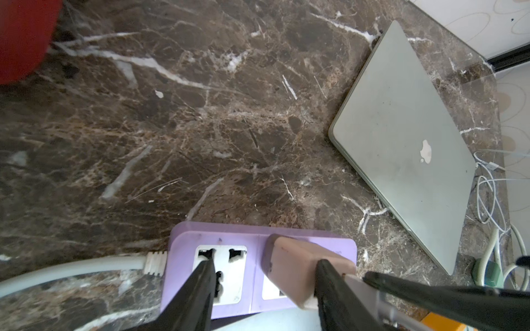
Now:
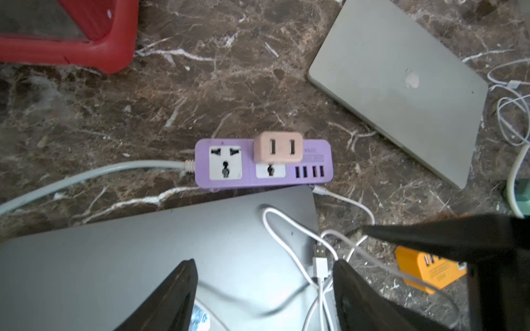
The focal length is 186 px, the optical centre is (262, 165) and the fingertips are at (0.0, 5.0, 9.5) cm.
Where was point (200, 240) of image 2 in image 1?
out of view
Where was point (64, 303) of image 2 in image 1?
out of view
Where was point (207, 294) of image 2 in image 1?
out of view
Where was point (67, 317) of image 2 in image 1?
out of view
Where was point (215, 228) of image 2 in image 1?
out of view
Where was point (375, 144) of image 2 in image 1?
[384, 224]
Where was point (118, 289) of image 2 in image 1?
out of view
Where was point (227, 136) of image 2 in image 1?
[213, 218]
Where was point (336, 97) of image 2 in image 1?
[357, 166]
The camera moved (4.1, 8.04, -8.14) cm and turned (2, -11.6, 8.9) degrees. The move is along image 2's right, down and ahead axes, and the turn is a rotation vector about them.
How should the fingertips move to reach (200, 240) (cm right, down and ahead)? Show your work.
In image 1: out of view, so can't triangulate
Estimated depth ≈ 19.5 cm
Right of the camera ≈ -6.5 cm
Down from the camera ≈ 7.4 cm
Offset = (right, down, depth) − fingertips = (-6.5, 7.4, 19.5) − (0.0, 5.0, 9.5) = (-6.5, 2.4, 10.0) cm
Would the fingertips close on that exact spot? no
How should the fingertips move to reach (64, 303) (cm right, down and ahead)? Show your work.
In image 1: out of view, so can't triangulate
Estimated depth ≈ 16.3 cm
Right of the camera ≈ -17.5 cm
Down from the camera ≈ 11.5 cm
Offset = (right, down, depth) − fingertips = (-17.5, 11.5, 16.3) − (0.0, 5.0, 9.5) = (-17.5, 6.5, 6.8) cm
Would the fingertips close on that exact spot? no
